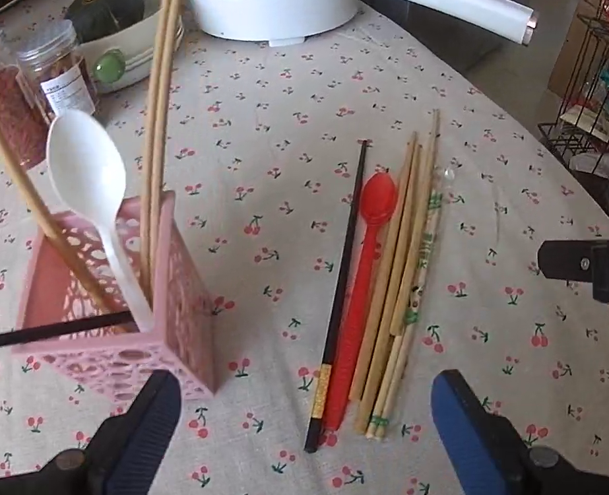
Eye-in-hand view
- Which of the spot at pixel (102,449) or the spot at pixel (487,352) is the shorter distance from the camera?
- Between the spot at pixel (102,449) and the spot at pixel (487,352), the one more in the foreground is the spot at pixel (102,449).
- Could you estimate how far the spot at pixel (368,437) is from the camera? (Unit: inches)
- The spot at pixel (368,437) appears at a camera distance of 8.1 inches.
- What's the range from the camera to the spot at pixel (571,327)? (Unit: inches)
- The spot at pixel (571,327) has a depth from the camera of 9.1 inches.
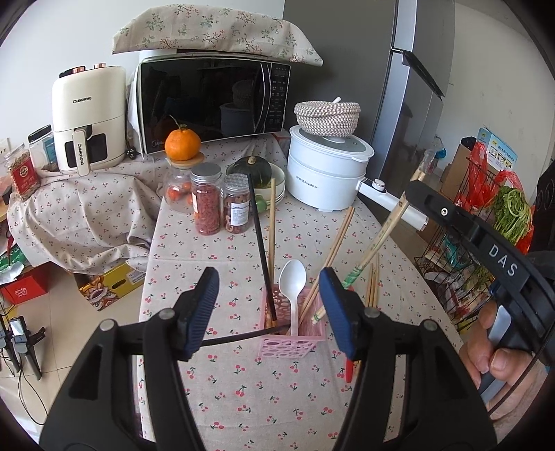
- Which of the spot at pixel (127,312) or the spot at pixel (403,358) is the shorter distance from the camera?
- Between the spot at pixel (127,312) and the spot at pixel (403,358), the one more in the foreground is the spot at pixel (403,358).
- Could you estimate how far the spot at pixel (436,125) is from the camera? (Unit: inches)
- The spot at pixel (436,125) appears at a camera distance of 34.5 inches.
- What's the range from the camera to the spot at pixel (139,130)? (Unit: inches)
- The spot at pixel (139,130) has a depth from the camera of 17.0 inches.
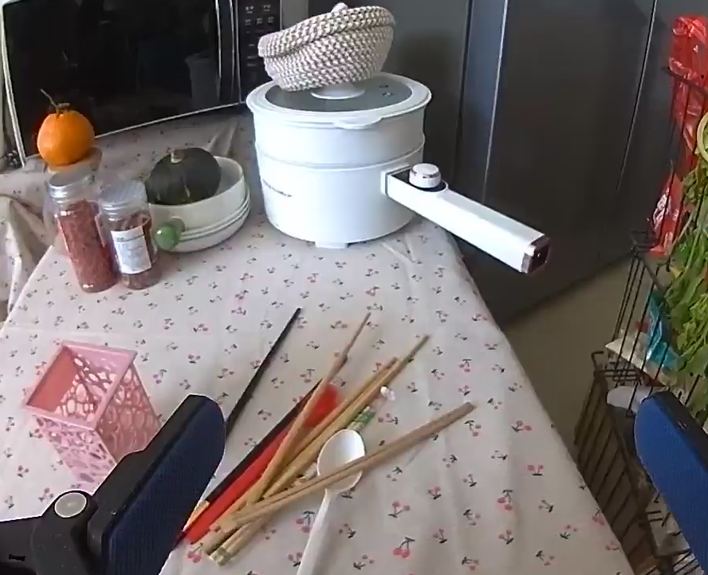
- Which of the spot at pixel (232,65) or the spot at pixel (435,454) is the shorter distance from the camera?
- Between the spot at pixel (232,65) and the spot at pixel (435,454), the one more in the foreground is the spot at pixel (435,454).
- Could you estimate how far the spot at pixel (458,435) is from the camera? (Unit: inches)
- The spot at pixel (458,435) appears at a camera distance of 15.3 inches.
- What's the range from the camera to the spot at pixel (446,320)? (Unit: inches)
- The spot at pixel (446,320) has a depth from the camera of 20.0 inches.
